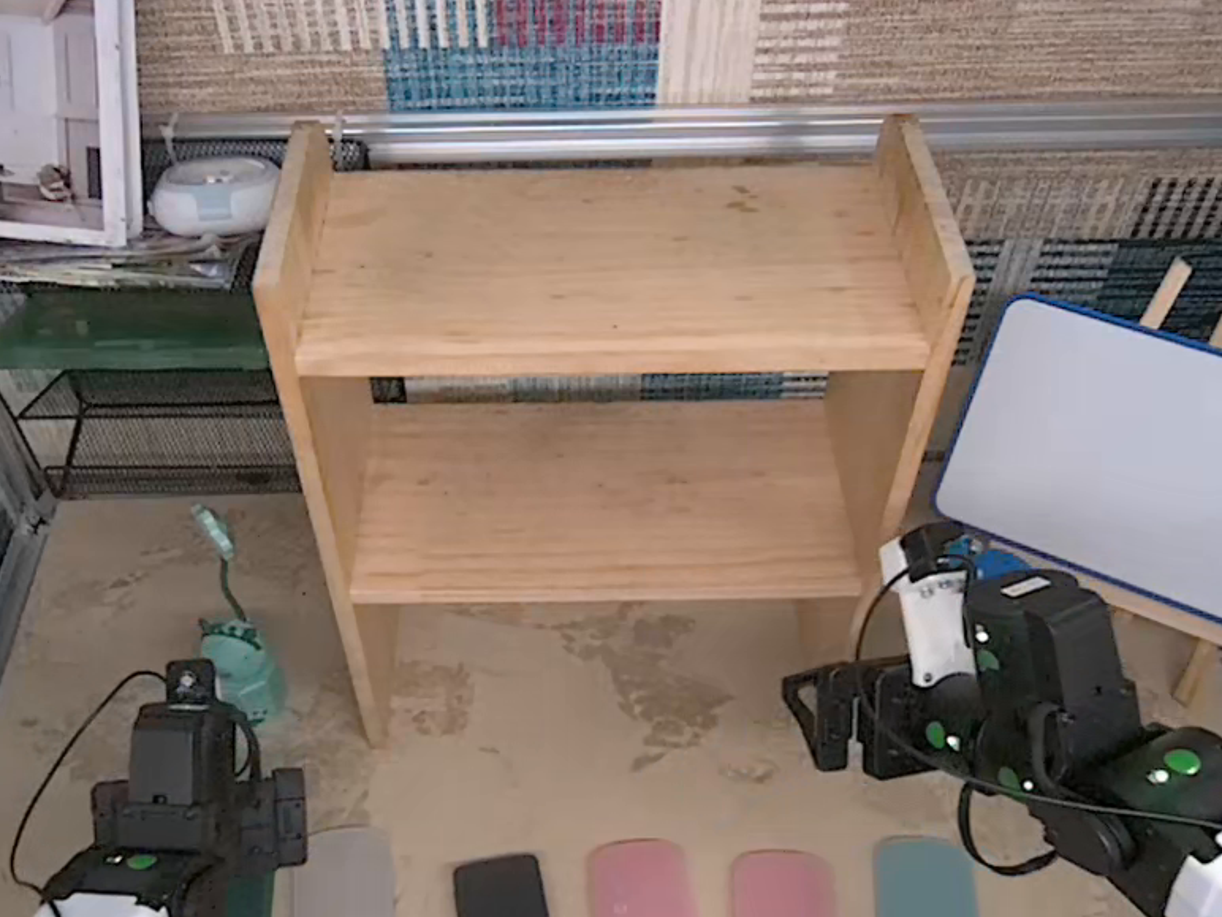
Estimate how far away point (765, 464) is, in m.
0.95
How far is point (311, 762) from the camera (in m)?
1.02
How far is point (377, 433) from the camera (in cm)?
97.7
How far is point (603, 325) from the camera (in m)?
0.72
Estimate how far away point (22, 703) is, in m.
1.08
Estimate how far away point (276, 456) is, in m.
0.75
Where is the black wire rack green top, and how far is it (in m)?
(122, 393), 1.171 m
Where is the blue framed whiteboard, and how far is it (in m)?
(1070, 406), 0.969 m
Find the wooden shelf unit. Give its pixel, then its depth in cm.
(497, 382), 118.5 cm
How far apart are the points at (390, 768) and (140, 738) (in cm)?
36.3
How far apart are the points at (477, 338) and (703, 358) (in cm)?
13.4
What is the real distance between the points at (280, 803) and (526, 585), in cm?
23.2
